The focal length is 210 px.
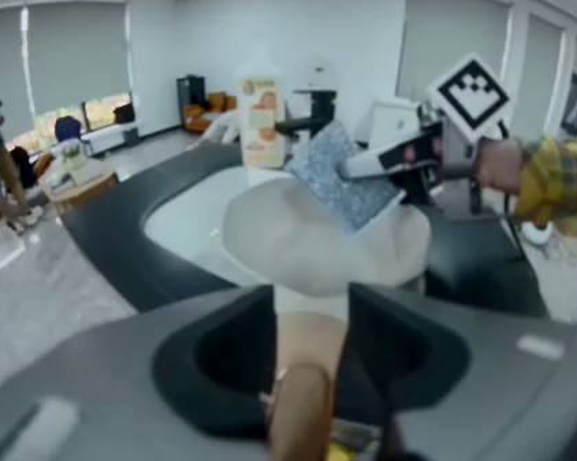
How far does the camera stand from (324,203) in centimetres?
24.4

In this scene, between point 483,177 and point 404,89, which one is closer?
point 483,177

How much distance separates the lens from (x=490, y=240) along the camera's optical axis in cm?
26.6

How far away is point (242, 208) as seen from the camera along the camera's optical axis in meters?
0.331

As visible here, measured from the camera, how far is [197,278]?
0.776ft

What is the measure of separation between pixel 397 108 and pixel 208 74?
321.8 centimetres

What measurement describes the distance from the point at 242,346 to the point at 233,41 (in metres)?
3.899

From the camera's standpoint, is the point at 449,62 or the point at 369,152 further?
the point at 449,62

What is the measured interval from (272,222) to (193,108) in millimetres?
3583

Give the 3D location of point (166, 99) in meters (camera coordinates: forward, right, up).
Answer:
(3.031, -2.353, 2.297)

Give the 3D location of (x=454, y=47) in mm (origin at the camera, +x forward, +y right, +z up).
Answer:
(1425, 2103, 2211)

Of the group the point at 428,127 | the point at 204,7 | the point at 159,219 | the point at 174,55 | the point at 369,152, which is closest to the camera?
the point at 428,127

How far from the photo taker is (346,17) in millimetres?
1691

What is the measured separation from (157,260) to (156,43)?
4385 mm

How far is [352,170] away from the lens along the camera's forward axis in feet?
0.694

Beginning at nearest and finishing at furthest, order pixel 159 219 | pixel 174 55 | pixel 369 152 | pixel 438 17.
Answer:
pixel 369 152 → pixel 159 219 → pixel 438 17 → pixel 174 55

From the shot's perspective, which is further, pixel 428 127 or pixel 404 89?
pixel 404 89

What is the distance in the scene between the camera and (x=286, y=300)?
18.3cm

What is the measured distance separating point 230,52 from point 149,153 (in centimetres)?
207.0

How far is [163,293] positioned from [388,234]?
31.2 centimetres

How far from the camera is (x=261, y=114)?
373 millimetres

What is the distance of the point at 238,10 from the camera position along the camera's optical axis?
2.025m

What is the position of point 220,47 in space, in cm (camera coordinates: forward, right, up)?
(250.1, -122.9, 295.8)
